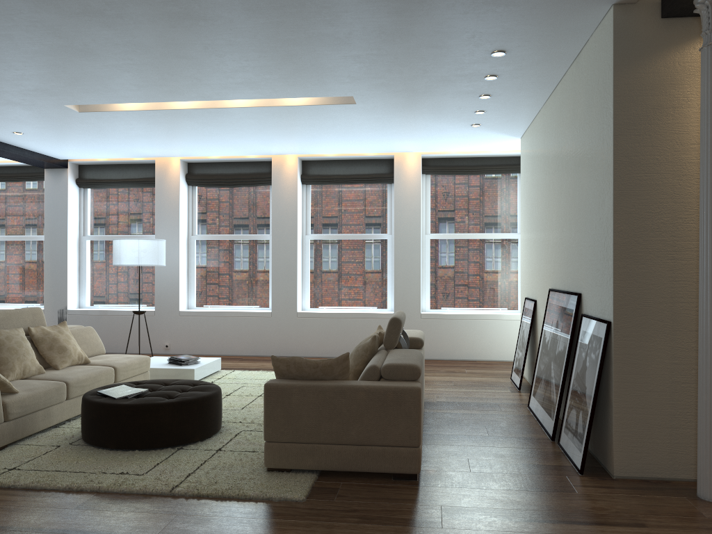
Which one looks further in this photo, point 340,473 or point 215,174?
point 215,174

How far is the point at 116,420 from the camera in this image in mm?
4367

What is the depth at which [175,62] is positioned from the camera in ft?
16.5

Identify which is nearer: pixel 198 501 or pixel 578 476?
pixel 198 501

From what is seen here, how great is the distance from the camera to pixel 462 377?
7548 millimetres

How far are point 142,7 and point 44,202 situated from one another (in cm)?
678

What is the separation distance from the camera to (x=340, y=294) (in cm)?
949

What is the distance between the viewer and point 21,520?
322cm

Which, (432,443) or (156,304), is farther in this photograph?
(156,304)

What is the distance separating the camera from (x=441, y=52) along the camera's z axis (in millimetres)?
4778

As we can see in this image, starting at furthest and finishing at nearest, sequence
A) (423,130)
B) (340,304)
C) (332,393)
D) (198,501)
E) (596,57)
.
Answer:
(340,304)
(423,130)
(596,57)
(332,393)
(198,501)

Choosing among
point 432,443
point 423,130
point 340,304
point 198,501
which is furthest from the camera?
point 340,304

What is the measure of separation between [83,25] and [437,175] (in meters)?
5.98

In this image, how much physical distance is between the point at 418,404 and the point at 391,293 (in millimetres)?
5595

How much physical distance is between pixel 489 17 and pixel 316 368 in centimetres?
259

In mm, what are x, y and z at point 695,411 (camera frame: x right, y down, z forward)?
(2110, 896, 3831)

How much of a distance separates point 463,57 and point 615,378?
268 centimetres

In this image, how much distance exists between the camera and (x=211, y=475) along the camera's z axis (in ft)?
12.7

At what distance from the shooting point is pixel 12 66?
5127mm

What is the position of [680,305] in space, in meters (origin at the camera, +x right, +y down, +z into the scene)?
(2.02, 0.24, 3.85)

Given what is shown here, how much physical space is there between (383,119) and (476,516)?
4.73m

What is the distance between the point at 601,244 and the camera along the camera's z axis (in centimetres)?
417

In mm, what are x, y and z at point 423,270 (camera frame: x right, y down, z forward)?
(1026, 47, 9335)
